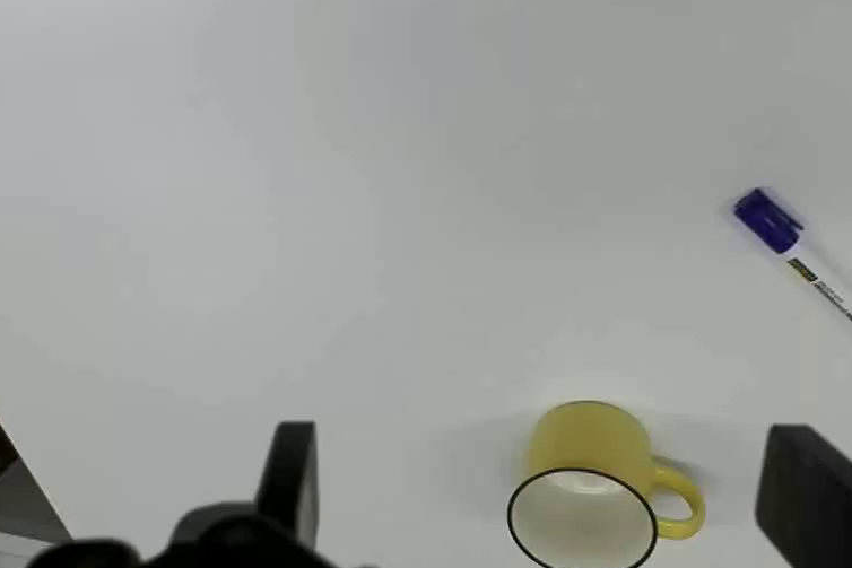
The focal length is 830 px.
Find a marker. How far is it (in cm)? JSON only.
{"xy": [763, 216], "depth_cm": 47.9}
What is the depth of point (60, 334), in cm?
69.9
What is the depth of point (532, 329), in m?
0.573
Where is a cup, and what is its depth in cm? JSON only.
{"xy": [588, 526], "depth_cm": 60.6}
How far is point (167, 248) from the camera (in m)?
0.621
